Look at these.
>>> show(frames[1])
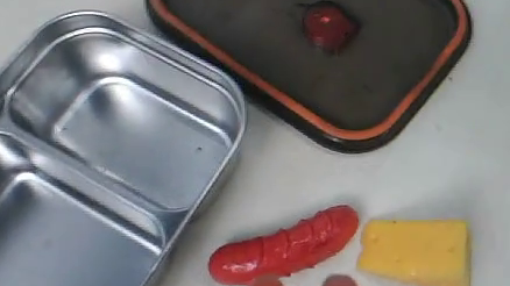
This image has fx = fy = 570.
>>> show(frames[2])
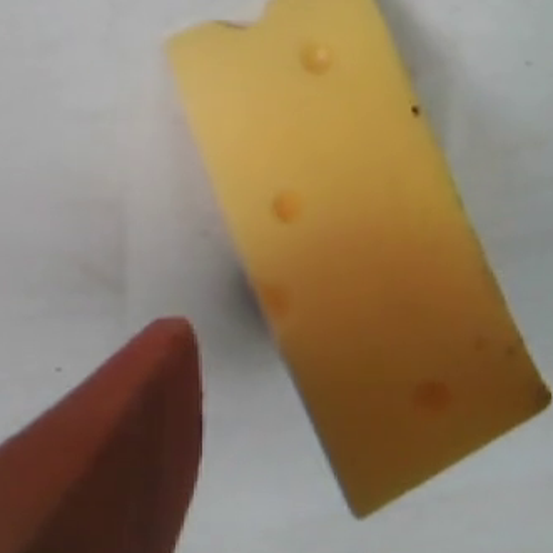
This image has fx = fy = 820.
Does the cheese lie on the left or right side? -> right
